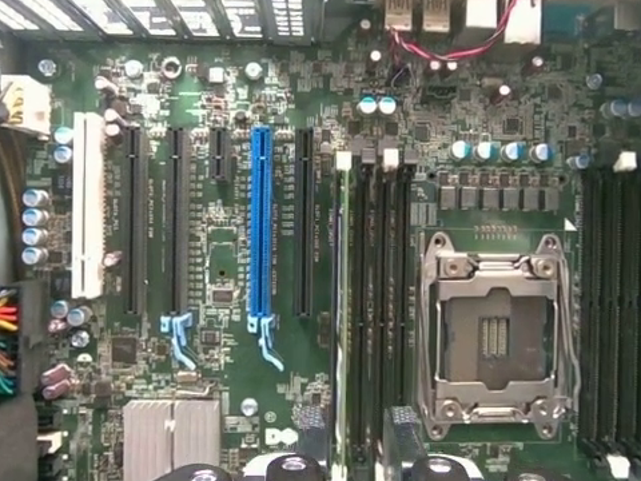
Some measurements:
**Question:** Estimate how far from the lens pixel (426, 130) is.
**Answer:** ~262 mm

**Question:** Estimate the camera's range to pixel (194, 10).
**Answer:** ~224 mm

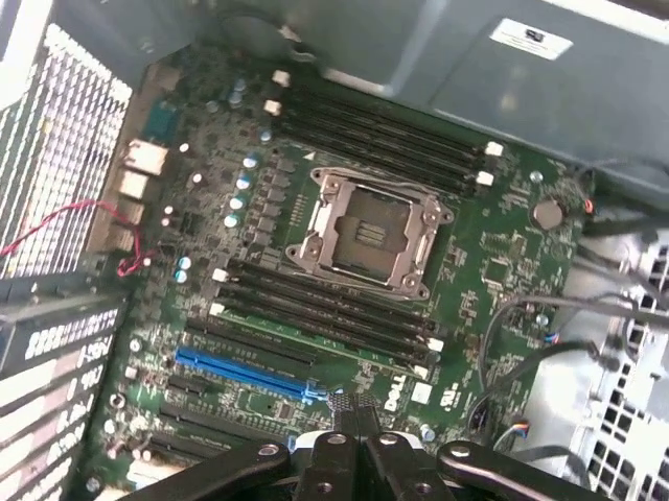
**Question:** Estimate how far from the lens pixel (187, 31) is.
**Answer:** ~228 mm

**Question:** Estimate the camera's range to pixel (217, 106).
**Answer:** ~283 mm

